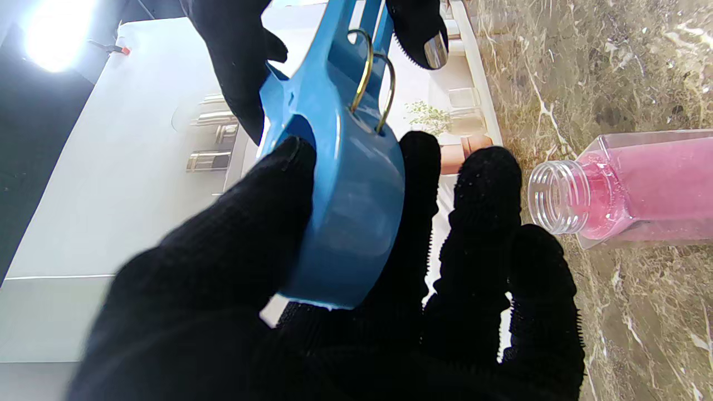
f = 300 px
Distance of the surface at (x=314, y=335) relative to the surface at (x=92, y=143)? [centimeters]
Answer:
Just about 115.4 cm.
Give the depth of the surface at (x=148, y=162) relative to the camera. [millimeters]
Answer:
I'd estimate 848 mm.
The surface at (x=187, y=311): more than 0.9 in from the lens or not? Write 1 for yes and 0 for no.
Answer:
1
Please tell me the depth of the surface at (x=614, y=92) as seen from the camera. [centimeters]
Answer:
Somewhere near 29.8 cm.
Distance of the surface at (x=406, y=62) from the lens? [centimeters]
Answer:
Looks like 89.3 cm.
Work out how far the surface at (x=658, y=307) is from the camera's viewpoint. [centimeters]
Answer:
Close to 26.3 cm.
